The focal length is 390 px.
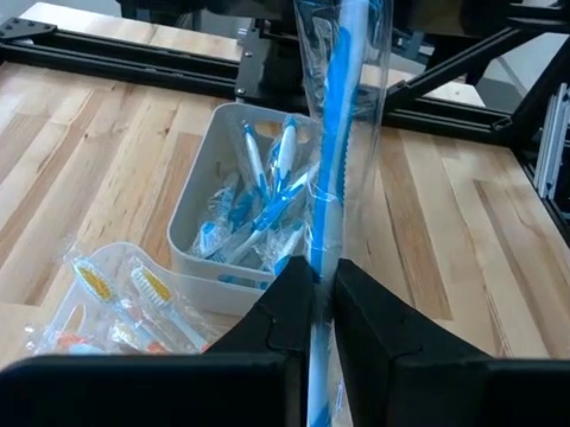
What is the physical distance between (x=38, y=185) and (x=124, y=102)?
167 mm

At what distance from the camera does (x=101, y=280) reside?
0.23 metres

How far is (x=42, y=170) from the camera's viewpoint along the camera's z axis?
39.7cm

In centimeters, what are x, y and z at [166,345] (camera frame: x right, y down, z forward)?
(-7.3, 8.2, 23.6)

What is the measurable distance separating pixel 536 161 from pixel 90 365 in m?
0.65

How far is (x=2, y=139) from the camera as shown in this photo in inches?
16.40

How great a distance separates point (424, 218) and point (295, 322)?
1.362ft

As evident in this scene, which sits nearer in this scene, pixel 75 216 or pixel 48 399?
pixel 48 399

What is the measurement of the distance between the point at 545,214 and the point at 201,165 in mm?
448

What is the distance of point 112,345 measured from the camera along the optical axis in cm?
22.0

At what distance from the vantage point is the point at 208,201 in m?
0.34

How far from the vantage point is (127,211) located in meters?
0.38

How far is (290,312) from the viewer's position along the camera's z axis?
0.07 meters

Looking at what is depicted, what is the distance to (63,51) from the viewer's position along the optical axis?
519 millimetres

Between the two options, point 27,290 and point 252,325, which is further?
point 27,290

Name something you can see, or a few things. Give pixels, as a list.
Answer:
- blue toothbrush (335, 142)

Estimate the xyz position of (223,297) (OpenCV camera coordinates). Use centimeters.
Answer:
(-4.7, 6.4, 29.3)
